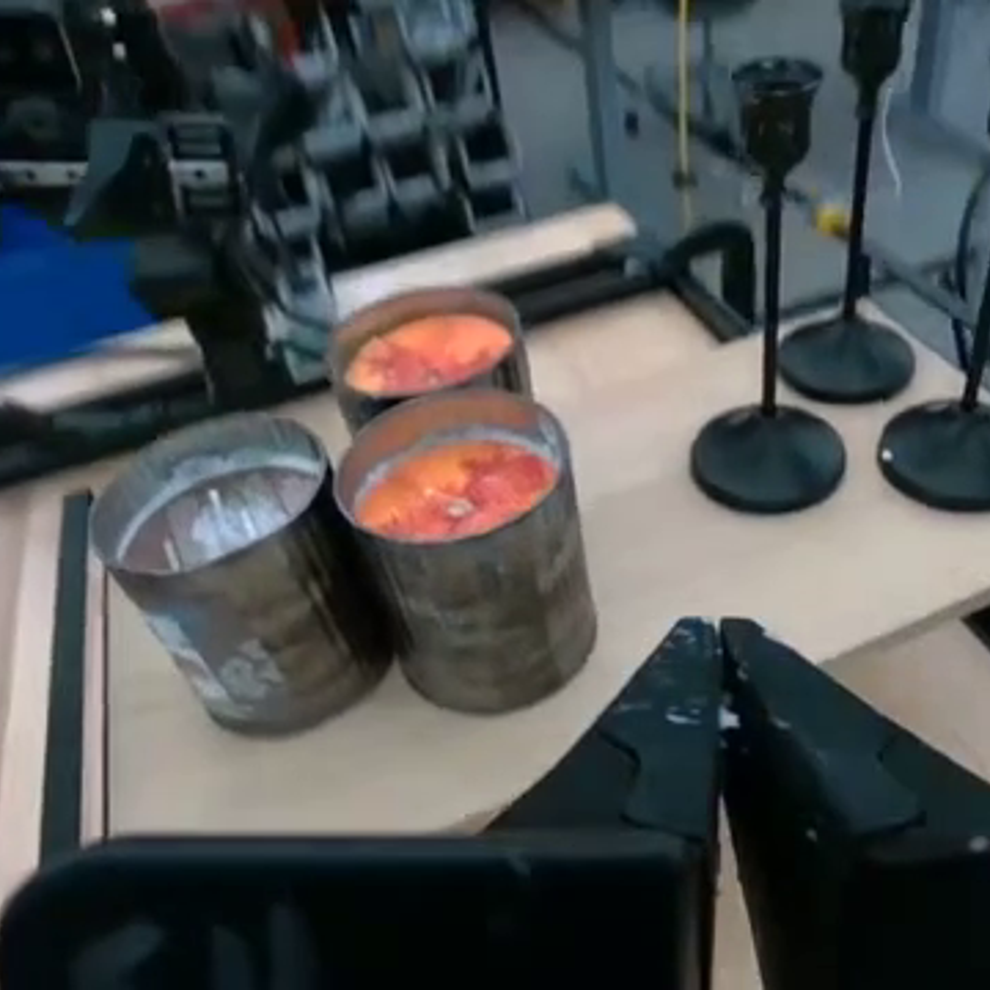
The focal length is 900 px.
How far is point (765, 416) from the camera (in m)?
0.40
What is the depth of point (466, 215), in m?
2.40
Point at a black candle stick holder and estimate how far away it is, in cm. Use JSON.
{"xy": [768, 452], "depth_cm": 38.8}
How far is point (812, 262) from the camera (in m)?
2.40
